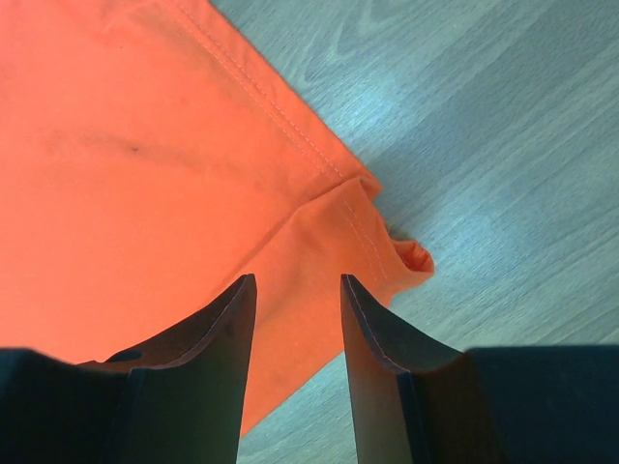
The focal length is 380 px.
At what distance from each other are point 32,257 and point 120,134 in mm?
103

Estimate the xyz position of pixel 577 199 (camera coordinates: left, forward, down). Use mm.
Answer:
(-143, 202, -19)

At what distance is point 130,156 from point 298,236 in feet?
0.364

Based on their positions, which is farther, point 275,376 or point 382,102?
point 275,376

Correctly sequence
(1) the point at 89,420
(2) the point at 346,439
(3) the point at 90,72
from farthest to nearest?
1. (2) the point at 346,439
2. (3) the point at 90,72
3. (1) the point at 89,420

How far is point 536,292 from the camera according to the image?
0.701ft

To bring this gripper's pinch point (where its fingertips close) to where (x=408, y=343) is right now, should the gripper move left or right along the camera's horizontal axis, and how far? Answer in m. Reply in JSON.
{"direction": "right", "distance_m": 0.027}

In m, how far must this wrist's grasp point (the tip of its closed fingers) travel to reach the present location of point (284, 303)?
0.086

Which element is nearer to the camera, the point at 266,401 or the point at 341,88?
the point at 341,88

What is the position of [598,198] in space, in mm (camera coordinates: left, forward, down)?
(-153, 200, -19)

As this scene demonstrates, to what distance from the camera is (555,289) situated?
0.212 metres

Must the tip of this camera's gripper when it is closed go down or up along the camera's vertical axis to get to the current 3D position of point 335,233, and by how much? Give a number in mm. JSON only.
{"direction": "up", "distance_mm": 20}

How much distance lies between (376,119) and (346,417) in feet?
0.602

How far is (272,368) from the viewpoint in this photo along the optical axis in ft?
0.788

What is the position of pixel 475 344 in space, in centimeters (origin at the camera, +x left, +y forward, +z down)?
(-9.7, 22.3, 6.5)

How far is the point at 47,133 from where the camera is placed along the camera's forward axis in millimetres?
227

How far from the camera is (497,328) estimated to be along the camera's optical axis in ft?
0.722

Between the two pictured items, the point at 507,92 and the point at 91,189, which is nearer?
the point at 507,92

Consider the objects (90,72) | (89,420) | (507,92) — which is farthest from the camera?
(90,72)

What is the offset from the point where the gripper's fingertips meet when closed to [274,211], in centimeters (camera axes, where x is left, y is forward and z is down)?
(1.6, 7.2, -3.3)

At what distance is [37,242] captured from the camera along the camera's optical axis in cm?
24.1

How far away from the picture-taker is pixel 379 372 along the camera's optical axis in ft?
0.218

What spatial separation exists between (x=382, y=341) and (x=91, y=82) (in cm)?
22.7

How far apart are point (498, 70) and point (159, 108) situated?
0.610 ft

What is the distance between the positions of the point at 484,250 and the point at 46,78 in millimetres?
272

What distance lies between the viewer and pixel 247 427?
0.821ft

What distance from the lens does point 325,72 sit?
203 mm
